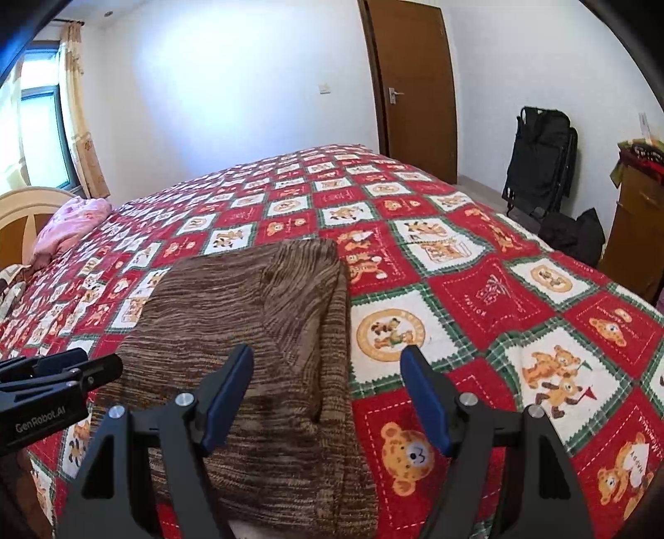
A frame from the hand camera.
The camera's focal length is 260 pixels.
distance camera to the surface at [107, 333] - 0.198 m
distance from camera to the surface at [128, 156] - 1.313 m
depth of the surface at [276, 218] - 0.359 m
the surface at [483, 286] camera range - 0.165 m
the surface at [252, 408] depth estimate - 0.103 m
less depth (the surface at [194, 99] vs the surface at [423, 386]) - the surface at [423, 386]
